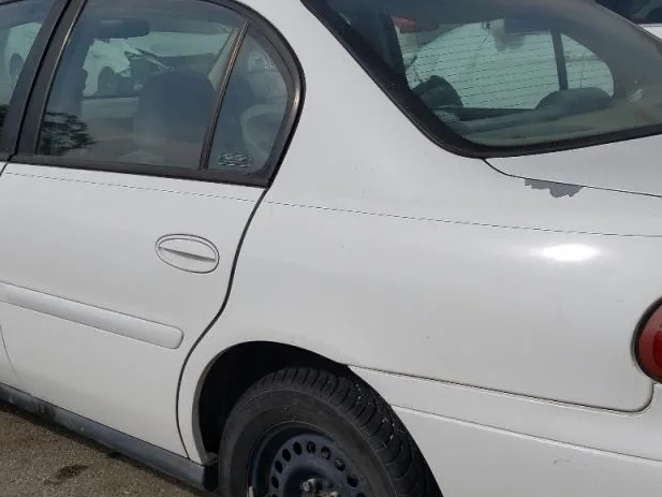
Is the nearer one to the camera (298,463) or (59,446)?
(298,463)

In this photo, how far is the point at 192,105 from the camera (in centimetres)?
326

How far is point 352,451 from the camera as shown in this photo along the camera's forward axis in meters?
2.75

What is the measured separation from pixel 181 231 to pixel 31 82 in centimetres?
98

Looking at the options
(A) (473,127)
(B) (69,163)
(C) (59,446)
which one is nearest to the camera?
(A) (473,127)

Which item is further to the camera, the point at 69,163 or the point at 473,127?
the point at 69,163

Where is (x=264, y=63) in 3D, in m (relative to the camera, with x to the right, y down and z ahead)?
(-0.16, -0.46, 3.12)

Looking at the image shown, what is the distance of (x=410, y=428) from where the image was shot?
260 cm

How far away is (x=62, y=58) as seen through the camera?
146 inches

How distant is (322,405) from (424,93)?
30.0 inches

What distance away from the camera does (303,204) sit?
2831 mm

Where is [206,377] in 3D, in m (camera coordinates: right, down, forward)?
(-0.31, 0.32, 3.09)

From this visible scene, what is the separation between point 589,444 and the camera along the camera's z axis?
232cm

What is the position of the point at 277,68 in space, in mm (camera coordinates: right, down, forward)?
(-130, -440, 3073)

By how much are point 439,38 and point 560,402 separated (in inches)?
47.6

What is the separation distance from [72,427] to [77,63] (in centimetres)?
108

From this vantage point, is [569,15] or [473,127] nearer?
[473,127]

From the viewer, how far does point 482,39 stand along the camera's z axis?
3.28 meters

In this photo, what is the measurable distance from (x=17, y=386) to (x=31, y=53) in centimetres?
103

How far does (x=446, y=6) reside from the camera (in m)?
3.37

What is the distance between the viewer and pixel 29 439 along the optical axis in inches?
175

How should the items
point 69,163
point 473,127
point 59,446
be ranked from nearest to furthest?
point 473,127, point 69,163, point 59,446

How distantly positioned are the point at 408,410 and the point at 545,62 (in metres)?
1.15
